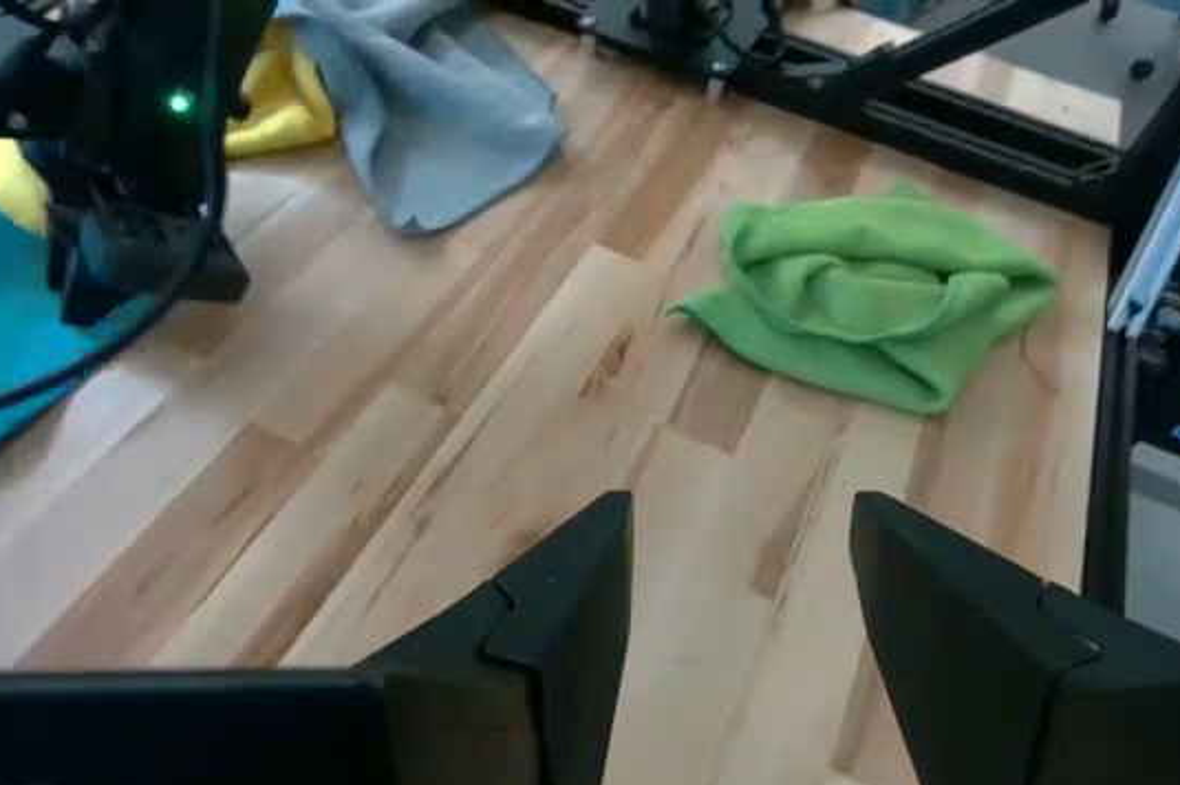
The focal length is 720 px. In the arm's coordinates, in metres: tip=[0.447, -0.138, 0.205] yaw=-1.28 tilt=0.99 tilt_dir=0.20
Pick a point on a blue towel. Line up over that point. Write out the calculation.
Blue towel: pixel (29, 345)
Going straight down, the gripper lands at: (642, 770)
Offset right in the picture ~ -0.308 m
Offset up in the picture ~ 0.179 m
Picture right, in the arm's axes = (cos(yaw), sin(yaw)) = (cos(-1.28), sin(-1.28)) = (0.287, -0.958)
Picture up, in the arm's axes = (-sin(yaw), cos(yaw)) = (0.958, 0.287)
Move = offset right * picture right + offset up * picture up = -0.308 * (0.287, -0.958) + 0.179 * (0.958, 0.287) = (0.083, 0.346) m
Goal = tip + move = (0.447, -0.138) + (0.083, 0.346) = (0.530, 0.208) m
Length of the move = sqrt(0.083**2 + 0.346**2) = 0.356 m
Lined up already (within 0.02 m)? 0.356 >= 0.02, so no
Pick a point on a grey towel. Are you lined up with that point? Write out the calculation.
Grey towel: pixel (451, 124)
Going straight down, the gripper lands at: (642, 770)
Offset right in the picture ~ -0.142 m
Offset up in the picture ~ 0.374 m
Picture right, in the arm's axes = (cos(yaw), sin(yaw)) = (cos(-1.28), sin(-1.28)) = (0.287, -0.958)
Picture up, in the arm's axes = (-sin(yaw), cos(yaw)) = (0.958, 0.287)
Move = offset right * picture right + offset up * picture up = -0.142 * (0.287, -0.958) + 0.374 * (0.958, 0.287) = (0.318, 0.243) m
Goal = tip + move = (0.447, -0.138) + (0.318, 0.243) = (0.765, 0.105) m
Length of the move = sqrt(0.318**2 + 0.243**2) = 0.400 m
Lined up (within 0.02 m)? 0.400 >= 0.02, so no
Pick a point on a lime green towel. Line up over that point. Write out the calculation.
Lime green towel: pixel (872, 296)
Going straight down, the gripper lands at: (642, 770)
Offset right in the picture ~ 0.117 m
Offset up in the picture ~ 0.234 m
Picture right, in the arm's axes = (cos(yaw), sin(yaw)) = (cos(-1.28), sin(-1.28)) = (0.287, -0.958)
Picture up, in the arm's axes = (-sin(yaw), cos(yaw)) = (0.958, 0.287)
Move = offset right * picture right + offset up * picture up = 0.117 * (0.287, -0.958) + 0.234 * (0.958, 0.287) = (0.258, -0.045) m
Goal = tip + move = (0.447, -0.138) + (0.258, -0.045) = (0.705, -0.183) m
Length of the move = sqrt(0.258**2 + (-0.045)**2) = 0.262 m
Lined up already (within 0.02 m)? 0.262 >= 0.02, so no
